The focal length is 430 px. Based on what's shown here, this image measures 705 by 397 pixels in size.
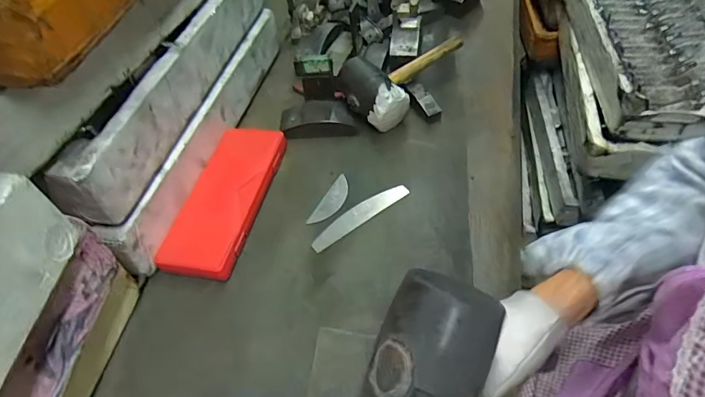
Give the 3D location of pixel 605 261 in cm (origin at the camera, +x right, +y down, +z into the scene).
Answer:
(19.3, 4.8, 33.0)

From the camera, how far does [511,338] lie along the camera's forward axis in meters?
0.30

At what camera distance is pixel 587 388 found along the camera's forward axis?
0.45 m

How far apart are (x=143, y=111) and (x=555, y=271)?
46.6cm

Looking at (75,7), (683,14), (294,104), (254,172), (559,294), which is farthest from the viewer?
(683,14)

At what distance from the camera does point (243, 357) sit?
0.49 m

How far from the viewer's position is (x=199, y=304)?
534 mm

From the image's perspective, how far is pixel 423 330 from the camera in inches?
9.79

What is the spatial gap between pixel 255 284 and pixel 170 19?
1.204ft

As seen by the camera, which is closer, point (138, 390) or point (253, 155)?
point (138, 390)

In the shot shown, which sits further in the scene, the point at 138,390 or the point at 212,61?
the point at 212,61

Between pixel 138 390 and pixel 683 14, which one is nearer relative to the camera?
pixel 138 390

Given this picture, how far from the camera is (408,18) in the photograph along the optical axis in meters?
0.80

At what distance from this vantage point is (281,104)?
759 mm

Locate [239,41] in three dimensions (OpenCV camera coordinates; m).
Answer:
(-0.194, -0.271, 0.743)

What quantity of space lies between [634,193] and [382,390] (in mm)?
295

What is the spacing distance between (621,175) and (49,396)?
90.9 cm

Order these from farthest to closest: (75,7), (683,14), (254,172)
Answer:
(683,14) > (254,172) > (75,7)

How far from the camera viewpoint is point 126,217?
0.50m

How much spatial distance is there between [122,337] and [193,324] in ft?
0.27

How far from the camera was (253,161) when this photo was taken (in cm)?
63.7

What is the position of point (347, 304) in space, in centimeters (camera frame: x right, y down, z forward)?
(-0.6, 12.7, 51.7)

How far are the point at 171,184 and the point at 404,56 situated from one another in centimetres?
46.2
